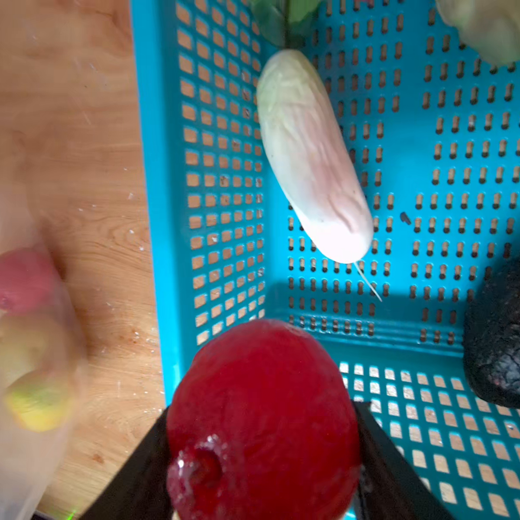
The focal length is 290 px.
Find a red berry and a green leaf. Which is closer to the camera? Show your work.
Red berry: at (262, 434), depth ≈ 6.7 cm
Green leaf: at (285, 18), depth ≈ 18.3 cm
Compare the depths: 6.7 < 18.3
Closer: red berry
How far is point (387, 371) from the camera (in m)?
0.212
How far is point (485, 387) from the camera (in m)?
0.170
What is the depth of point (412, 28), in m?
0.186
